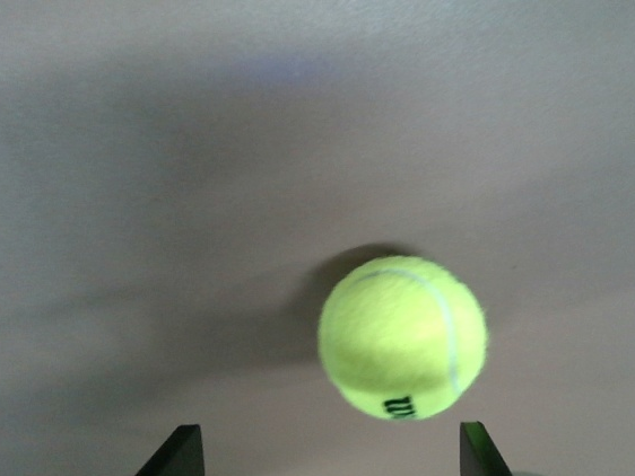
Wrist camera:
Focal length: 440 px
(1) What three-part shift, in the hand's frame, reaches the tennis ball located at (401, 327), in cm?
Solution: 2.5 cm right, 4.1 cm up and 0.3 cm back
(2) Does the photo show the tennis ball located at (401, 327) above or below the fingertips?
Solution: above
